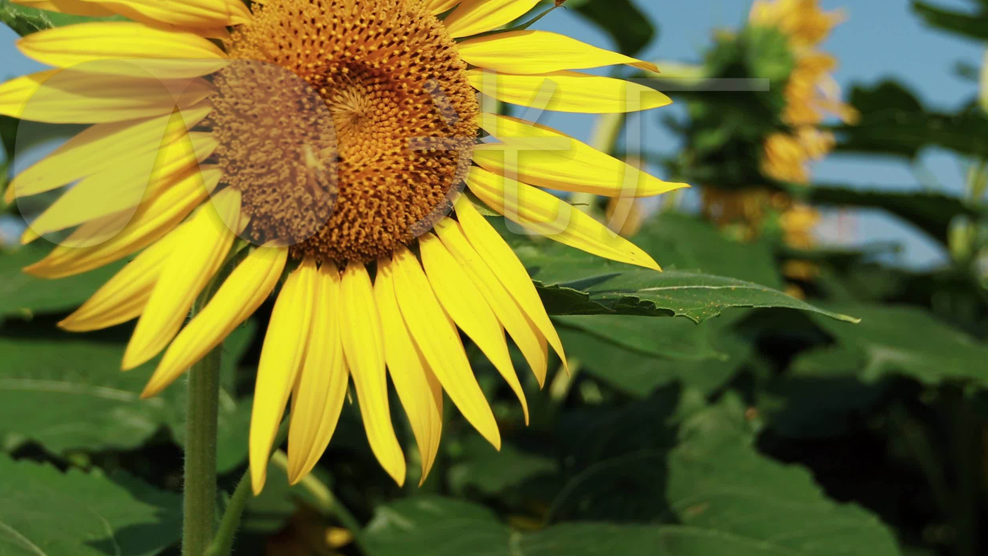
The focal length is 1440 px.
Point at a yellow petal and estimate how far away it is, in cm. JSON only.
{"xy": [280, 365], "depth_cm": 41.7}
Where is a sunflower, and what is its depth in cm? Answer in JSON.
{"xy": [326, 127], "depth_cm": 44.3}
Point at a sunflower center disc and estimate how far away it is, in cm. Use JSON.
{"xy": [342, 119], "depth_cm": 44.7}
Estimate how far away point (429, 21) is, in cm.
45.5
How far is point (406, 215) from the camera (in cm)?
44.5
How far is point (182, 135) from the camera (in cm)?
42.6
